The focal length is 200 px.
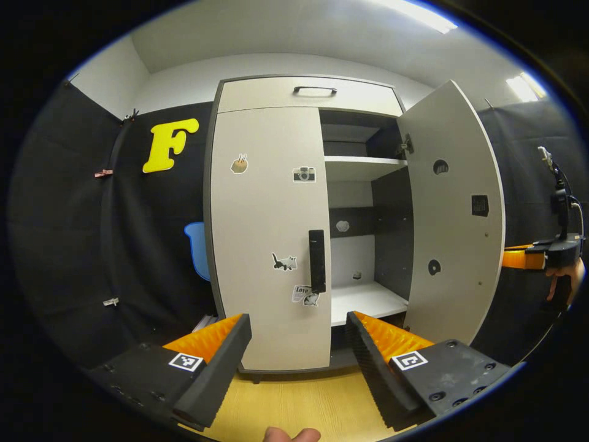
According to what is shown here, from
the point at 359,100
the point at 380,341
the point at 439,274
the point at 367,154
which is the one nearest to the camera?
the point at 380,341

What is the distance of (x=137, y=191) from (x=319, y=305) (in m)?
0.965

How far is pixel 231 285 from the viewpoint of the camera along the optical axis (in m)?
0.406

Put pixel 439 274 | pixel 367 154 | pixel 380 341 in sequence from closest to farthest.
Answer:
pixel 380 341
pixel 439 274
pixel 367 154

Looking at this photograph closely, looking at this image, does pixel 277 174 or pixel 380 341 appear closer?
pixel 380 341

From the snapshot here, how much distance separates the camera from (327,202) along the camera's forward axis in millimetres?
422

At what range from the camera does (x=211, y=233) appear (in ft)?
1.323

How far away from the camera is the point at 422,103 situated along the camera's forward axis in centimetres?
32.9

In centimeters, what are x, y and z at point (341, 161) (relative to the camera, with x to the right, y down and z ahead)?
(11.6, -16.6, 45.6)

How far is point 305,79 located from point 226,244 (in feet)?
1.806

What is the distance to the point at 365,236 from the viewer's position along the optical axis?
2.402ft

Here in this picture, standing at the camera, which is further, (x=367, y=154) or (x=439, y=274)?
(x=367, y=154)

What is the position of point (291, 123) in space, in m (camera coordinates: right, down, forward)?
(-0.009, -0.268, 0.420)

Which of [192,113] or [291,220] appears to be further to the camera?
[192,113]

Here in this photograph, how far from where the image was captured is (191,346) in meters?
0.081

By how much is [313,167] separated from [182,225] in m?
0.662

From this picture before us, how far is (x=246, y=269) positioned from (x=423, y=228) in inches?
17.50

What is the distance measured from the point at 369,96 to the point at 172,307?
1260mm

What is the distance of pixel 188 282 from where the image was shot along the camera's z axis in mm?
768

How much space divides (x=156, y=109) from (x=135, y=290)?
117.6 cm

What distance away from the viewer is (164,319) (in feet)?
2.395

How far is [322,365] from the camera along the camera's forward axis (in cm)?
43.2

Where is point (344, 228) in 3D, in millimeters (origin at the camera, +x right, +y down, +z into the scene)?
(191, 33, 731)
